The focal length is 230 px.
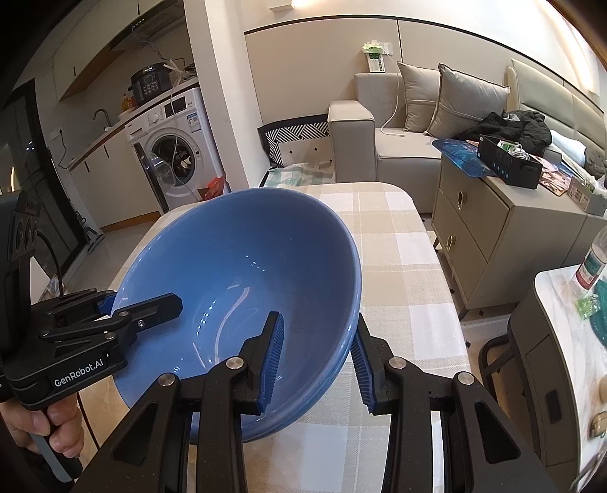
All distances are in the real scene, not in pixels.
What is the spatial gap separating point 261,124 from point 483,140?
149.6cm

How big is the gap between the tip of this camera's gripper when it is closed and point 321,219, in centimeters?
6.4

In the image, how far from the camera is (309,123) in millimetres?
1449

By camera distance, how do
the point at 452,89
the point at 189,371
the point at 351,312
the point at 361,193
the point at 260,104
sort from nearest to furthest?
the point at 351,312, the point at 189,371, the point at 361,193, the point at 452,89, the point at 260,104

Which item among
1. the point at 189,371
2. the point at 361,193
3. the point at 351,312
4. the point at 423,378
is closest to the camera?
the point at 423,378

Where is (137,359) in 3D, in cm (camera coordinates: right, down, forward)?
(-11.9, 6.5, 11.1)

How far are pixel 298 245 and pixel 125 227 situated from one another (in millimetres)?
2405

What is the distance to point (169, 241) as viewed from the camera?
0.525 ft

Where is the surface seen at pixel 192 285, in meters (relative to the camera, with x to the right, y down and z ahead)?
(-0.101, 0.019, 0.173)

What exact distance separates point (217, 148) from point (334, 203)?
1.039m

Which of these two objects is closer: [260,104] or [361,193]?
[361,193]

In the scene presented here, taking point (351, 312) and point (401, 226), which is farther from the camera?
point (401, 226)

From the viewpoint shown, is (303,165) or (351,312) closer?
(351,312)

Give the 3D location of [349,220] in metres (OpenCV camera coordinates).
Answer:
(0.066, -0.079, 0.429)

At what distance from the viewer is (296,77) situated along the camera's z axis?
47.78 inches

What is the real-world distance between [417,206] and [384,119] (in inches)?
26.38

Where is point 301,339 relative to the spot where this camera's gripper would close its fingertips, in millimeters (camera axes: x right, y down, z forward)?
(-10, 14, 15)

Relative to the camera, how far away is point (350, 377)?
229mm

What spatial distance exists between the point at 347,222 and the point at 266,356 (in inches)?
14.50

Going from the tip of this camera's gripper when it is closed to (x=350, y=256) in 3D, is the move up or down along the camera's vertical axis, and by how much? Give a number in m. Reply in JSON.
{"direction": "up", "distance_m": 0.040}

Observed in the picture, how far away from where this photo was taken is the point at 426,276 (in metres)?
0.309

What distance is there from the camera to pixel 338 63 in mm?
1111

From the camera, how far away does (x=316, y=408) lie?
20.8cm

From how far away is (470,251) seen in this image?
0.564m

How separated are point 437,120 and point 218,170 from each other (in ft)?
4.209

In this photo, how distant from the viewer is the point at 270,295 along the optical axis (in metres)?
0.176

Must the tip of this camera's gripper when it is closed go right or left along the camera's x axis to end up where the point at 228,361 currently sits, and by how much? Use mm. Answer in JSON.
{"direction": "left", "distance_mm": 33}
